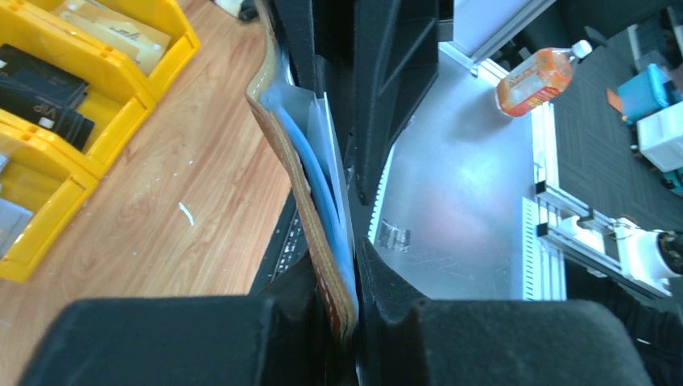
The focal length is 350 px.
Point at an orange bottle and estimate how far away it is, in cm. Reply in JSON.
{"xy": [539, 78], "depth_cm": 73.9}
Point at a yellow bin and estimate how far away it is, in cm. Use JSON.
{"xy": [46, 182], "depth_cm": 37.5}
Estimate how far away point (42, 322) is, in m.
0.340
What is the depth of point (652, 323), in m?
0.827
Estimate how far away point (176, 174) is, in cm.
44.7
